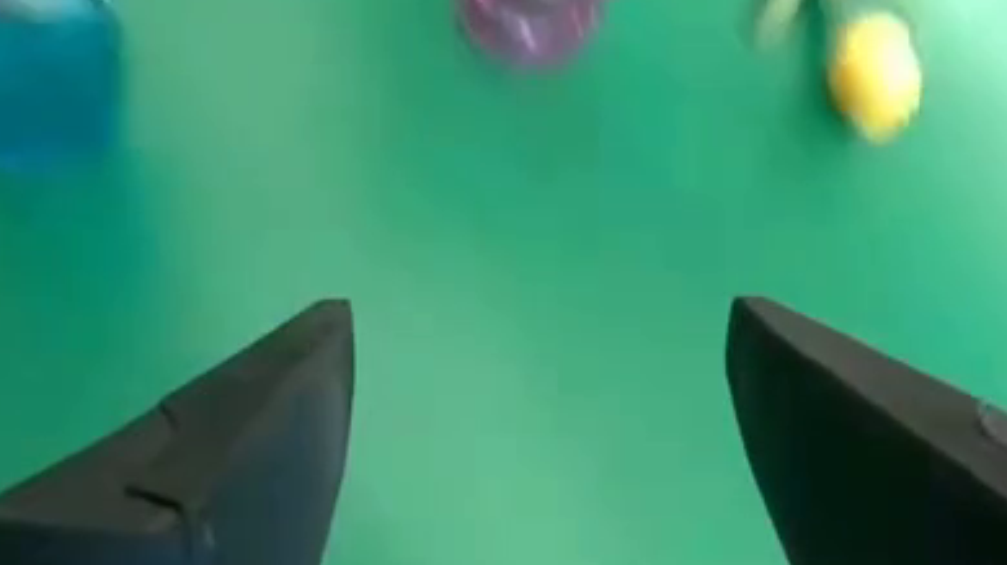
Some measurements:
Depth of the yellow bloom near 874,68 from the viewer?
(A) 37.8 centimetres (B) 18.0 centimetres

A

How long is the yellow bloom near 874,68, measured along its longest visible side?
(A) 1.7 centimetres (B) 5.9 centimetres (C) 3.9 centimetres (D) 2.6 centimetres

B

